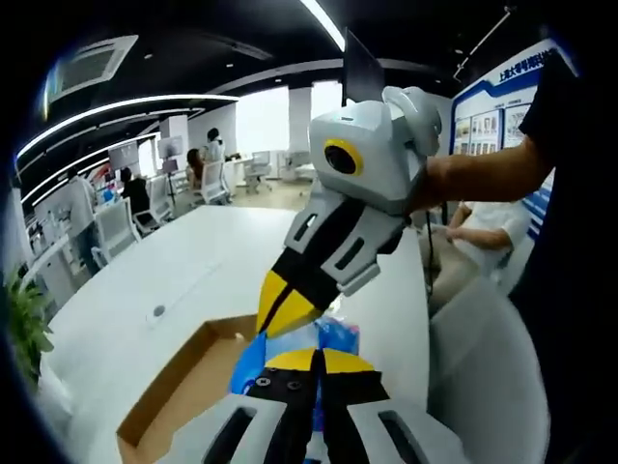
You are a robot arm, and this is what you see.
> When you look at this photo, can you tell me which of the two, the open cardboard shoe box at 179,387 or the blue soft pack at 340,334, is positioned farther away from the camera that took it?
open cardboard shoe box
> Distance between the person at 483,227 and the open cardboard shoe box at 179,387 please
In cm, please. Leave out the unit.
130.9
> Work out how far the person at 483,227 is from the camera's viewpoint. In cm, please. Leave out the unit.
82.4
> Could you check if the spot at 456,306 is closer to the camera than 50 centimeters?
yes
